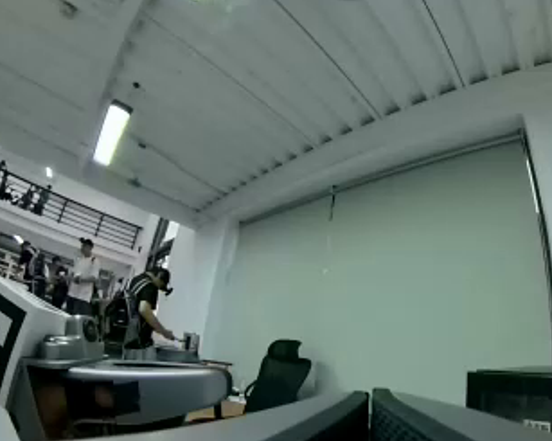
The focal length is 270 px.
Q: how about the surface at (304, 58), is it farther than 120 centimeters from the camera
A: yep
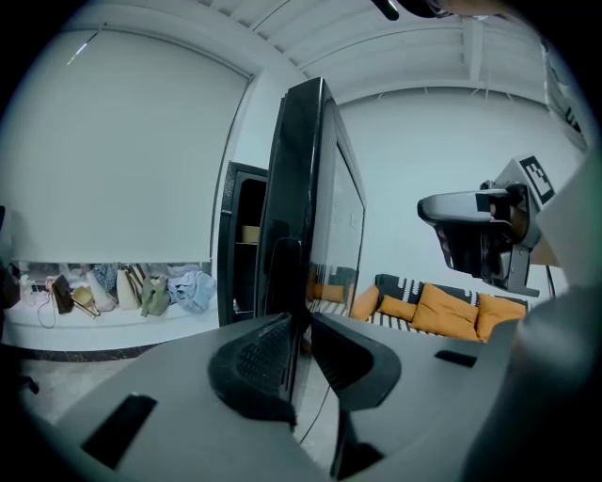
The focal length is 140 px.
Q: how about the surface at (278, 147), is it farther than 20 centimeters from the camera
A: nope
